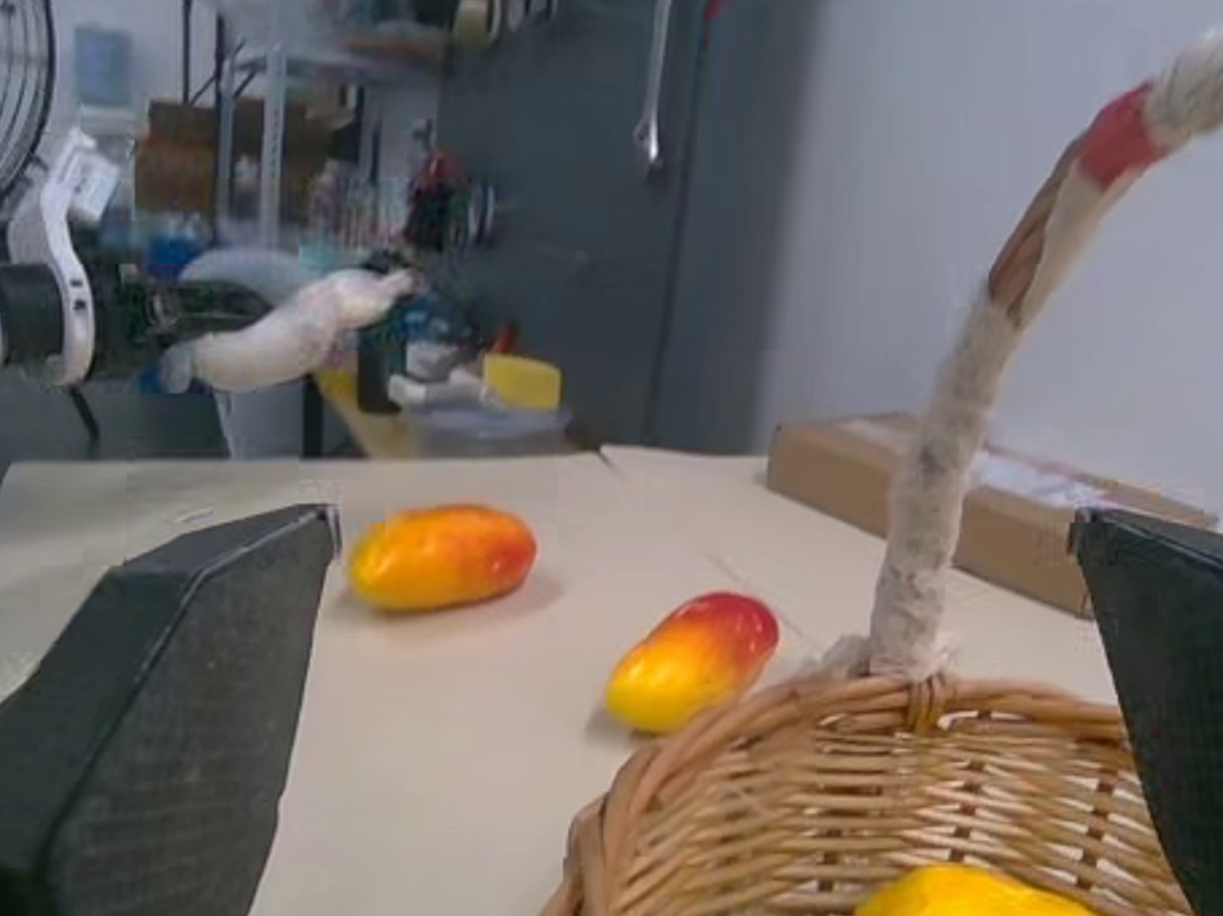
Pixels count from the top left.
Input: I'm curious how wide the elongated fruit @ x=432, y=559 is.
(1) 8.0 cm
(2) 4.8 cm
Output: (2)
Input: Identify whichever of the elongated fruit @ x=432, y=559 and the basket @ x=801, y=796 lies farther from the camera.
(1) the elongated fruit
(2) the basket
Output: (1)
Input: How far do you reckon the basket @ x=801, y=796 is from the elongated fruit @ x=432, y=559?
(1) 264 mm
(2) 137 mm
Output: (1)
